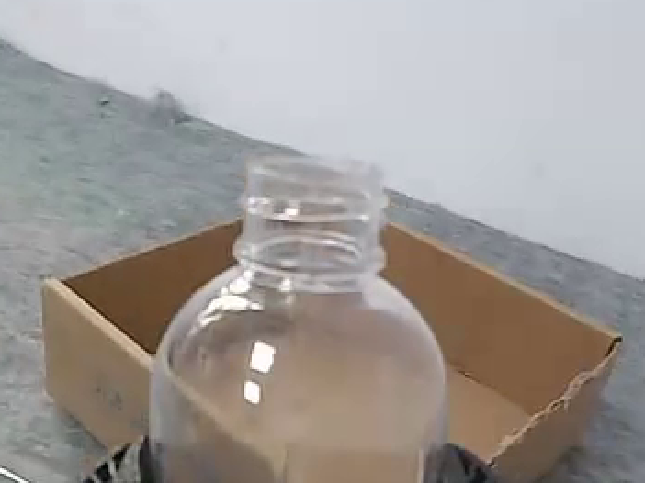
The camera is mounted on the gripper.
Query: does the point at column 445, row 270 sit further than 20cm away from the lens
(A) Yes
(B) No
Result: (A) Yes
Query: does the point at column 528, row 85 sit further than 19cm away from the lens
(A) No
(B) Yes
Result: (B) Yes
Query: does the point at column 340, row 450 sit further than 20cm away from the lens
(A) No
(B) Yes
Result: (A) No
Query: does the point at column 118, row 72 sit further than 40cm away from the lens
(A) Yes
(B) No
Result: (A) Yes
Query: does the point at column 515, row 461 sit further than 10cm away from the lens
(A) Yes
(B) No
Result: (A) Yes
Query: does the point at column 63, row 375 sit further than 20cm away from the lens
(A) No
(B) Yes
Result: (B) Yes
